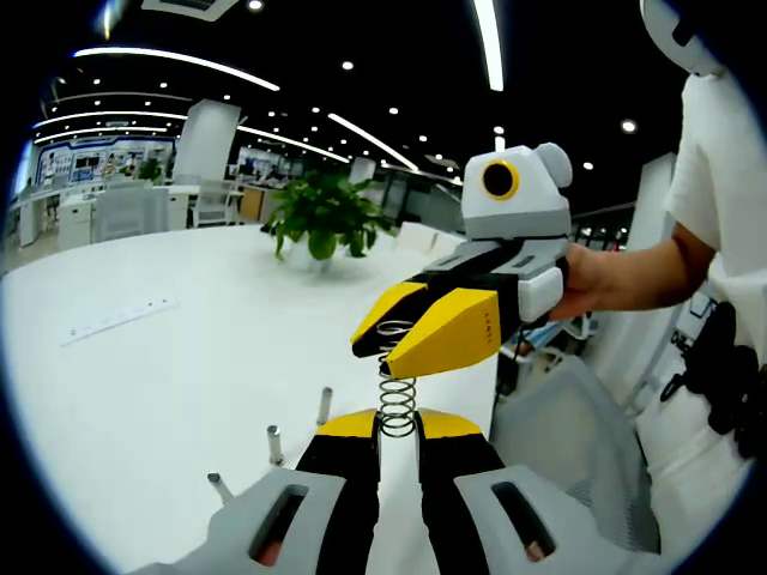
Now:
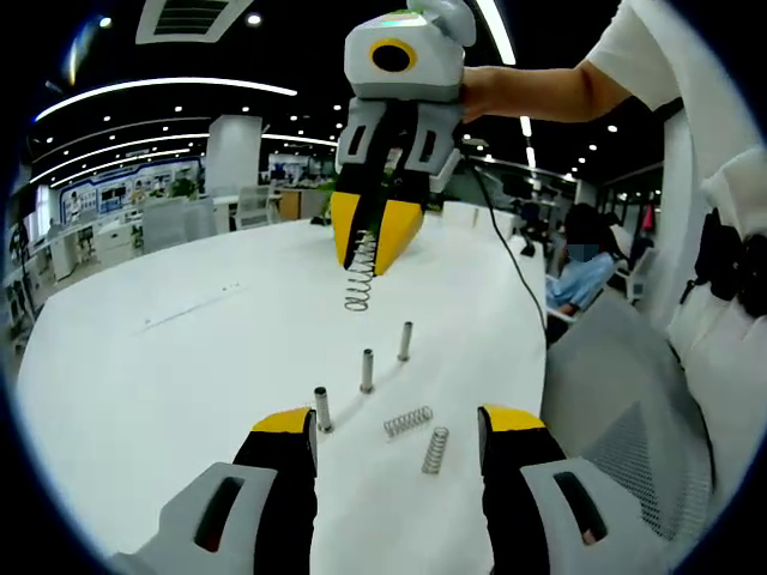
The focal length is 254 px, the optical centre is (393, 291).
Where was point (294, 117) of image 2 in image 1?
[272, 113]
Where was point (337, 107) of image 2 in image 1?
[316, 109]
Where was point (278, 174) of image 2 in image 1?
[247, 169]
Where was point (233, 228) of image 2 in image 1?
[190, 221]
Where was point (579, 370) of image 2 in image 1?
[528, 446]
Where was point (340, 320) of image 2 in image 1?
[261, 362]
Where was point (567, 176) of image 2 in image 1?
hidden
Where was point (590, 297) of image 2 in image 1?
[547, 338]
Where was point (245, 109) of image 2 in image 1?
[226, 97]
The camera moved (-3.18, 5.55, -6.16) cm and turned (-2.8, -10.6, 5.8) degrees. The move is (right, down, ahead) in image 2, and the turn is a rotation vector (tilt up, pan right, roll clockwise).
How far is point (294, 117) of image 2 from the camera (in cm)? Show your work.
Same point in image 1: (272, 113)
Lens distortion: too large to triangulate
Depth by eye ≈ 467.6 cm
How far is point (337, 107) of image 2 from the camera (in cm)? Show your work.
Same point in image 1: (316, 109)
Lens distortion: too large to triangulate
Depth by eye ≈ 434.7 cm
